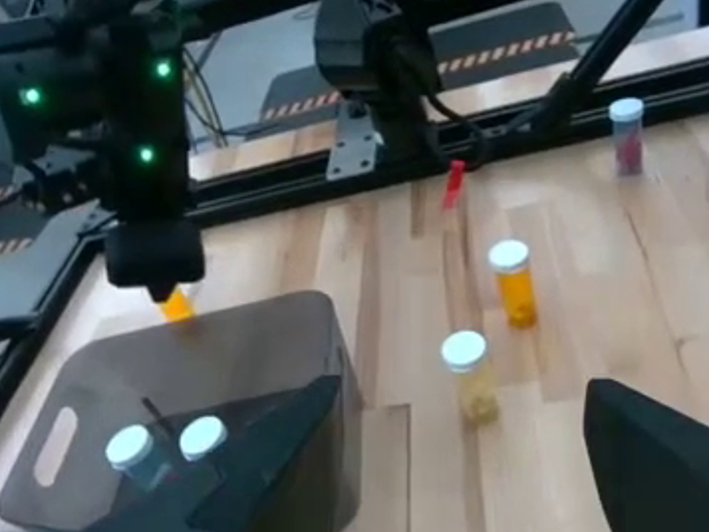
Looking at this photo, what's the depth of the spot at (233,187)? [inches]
I'd estimate 28.4 inches.
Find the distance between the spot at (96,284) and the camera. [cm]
Looks like 67.7 centimeters.
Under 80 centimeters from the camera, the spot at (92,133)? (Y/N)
Y
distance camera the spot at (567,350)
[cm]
42.1 centimeters from the camera.
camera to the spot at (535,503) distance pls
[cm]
Close to 34.8 centimeters.
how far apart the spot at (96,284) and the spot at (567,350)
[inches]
Approximately 18.9 inches.
